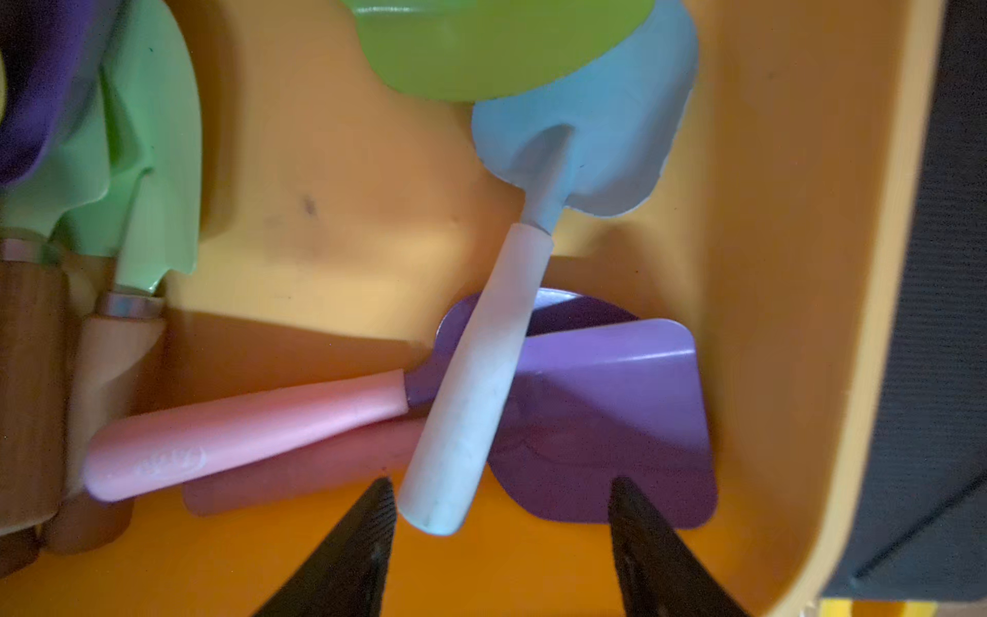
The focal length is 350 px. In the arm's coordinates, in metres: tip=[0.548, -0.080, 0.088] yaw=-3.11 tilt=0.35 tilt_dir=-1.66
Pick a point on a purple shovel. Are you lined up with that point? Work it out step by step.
Purple shovel: pixel (597, 407)
Spot straight below the gripper: (496, 450)
Gap right in the image ≈ 0.039 m
Gap up in the image ≈ 0.007 m
Image right, in the arm's axes = (cos(yaw), sin(yaw)) = (cos(-3.11), sin(-3.11)) = (-1.000, -0.032)
Image up, in the arm's axes = (-sin(yaw), cos(yaw)) = (0.032, -1.000)
Move = gap right × image right + gap up × image up = 0.039 × (-1.000, -0.032) + 0.007 × (0.032, -1.000) = (-0.039, -0.008) m
Target = tip + move = (0.548, -0.080) + (-0.039, -0.008) = (0.509, -0.088) m
Length of the move = √((-0.039)² + (-0.008)²) = 0.040 m
Lined up (within 0.02 m)? 0.040 ≥ 0.02, so no
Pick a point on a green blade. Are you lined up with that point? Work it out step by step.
Green blade: pixel (481, 47)
Spot straight below the gripper: (496, 450)
Gap right in the image ≈ -0.004 m
Gap up in the image ≈ 0.129 m
Image right, in the arm's axes = (cos(yaw), sin(yaw)) = (cos(-3.11), sin(-3.11)) = (-1.000, -0.032)
Image up, in the arm's axes = (-sin(yaw), cos(yaw)) = (0.032, -1.000)
Move = gap right × image right + gap up × image up = -0.004 × (-1.000, -0.032) + 0.129 × (0.032, -1.000) = (0.008, -0.129) m
Target = tip + move = (0.548, -0.080) + (0.008, -0.129) = (0.556, -0.209) m
Length of the move = √(0.008² + (-0.129)²) = 0.129 m
Lined up (within 0.02 m)? 0.129 ≥ 0.02, so no
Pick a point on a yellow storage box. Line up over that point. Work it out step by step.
Yellow storage box: pixel (774, 268)
Spot straight below the gripper: (496, 450)
Gap right in the image ≈ 0.085 m
Gap up in the image ≈ 0.057 m
Image right, in the arm's axes = (cos(yaw), sin(yaw)) = (cos(-3.11), sin(-3.11)) = (-1.000, -0.032)
Image up, in the arm's axes = (-sin(yaw), cos(yaw)) = (0.032, -1.000)
Move = gap right × image right + gap up × image up = 0.085 × (-1.000, -0.032) + 0.057 × (0.032, -1.000) = (-0.083, -0.060) m
Target = tip + move = (0.548, -0.080) + (-0.083, -0.060) = (0.465, -0.140) m
Length of the move = √((-0.083)² + (-0.060)²) = 0.102 m
Lined up to begin with (within 0.02 m)? 0.102 ≥ 0.02, so no
